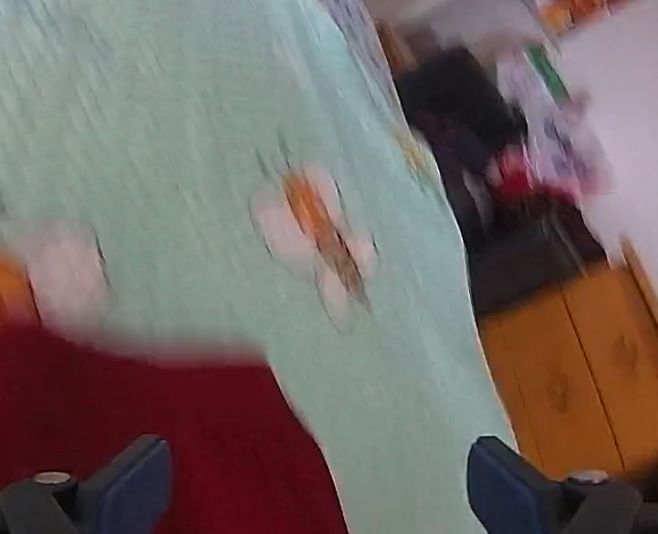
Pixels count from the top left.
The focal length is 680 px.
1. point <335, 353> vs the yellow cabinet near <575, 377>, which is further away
The yellow cabinet near <575, 377> is further.
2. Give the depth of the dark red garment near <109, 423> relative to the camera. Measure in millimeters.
Depth: 220 mm.
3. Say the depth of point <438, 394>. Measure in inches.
It's 20.2 in away.
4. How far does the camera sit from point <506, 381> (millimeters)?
Its depth is about 1331 mm.
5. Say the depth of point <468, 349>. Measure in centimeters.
61.6 cm from the camera.
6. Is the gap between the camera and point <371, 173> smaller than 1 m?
yep
